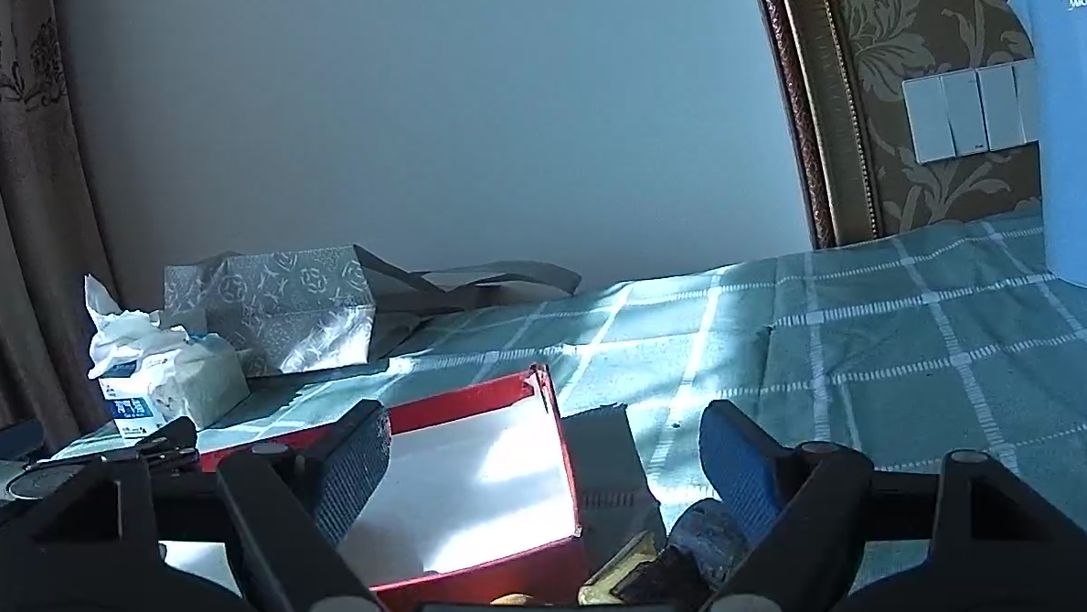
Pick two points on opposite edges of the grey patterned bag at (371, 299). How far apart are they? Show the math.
True size ≈ 10.1 cm
Opposite edges: (369, 252), (375, 358)
Size in the image = sqrt((375 - 369)^2 + (358 - 252)^2) = 106 px
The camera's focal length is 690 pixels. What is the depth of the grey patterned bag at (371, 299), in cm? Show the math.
Depth = focal length * true size / size in the image = 690 * 10.1 / 106 = 65.7 cm
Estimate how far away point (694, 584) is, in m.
0.228
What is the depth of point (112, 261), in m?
1.201
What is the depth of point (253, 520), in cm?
7.1
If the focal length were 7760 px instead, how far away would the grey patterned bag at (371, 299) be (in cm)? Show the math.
Depth = focal length * true size / size in the image = 7760 * 10.1 / 106 = 739.4 cm
